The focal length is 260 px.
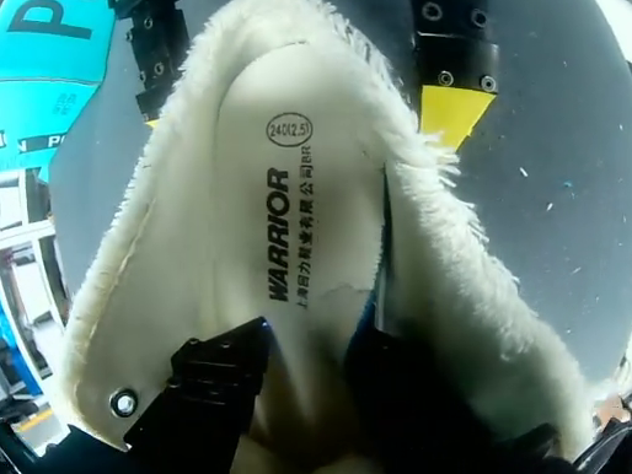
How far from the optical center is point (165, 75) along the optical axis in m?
0.069

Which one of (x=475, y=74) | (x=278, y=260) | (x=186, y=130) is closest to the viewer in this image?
(x=475, y=74)

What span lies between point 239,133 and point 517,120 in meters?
0.107

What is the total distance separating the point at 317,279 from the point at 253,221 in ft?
0.103

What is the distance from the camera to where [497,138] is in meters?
0.076

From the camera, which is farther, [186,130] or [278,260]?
[278,260]

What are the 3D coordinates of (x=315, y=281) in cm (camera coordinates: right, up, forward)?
(0.0, -1.6, 9.3)

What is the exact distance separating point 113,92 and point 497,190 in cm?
26.8

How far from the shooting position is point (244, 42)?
65 millimetres

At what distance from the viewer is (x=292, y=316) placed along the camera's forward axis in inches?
3.81

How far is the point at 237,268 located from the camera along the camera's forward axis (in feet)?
0.320

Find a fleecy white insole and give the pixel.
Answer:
(298, 210)

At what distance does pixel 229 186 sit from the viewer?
0.298 ft

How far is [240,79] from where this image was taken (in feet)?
0.247

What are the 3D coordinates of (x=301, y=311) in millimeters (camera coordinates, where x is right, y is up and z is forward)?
(-5, -28, 96)

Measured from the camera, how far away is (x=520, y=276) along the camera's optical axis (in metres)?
0.083

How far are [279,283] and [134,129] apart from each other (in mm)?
154

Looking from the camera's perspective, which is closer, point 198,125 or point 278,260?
point 198,125
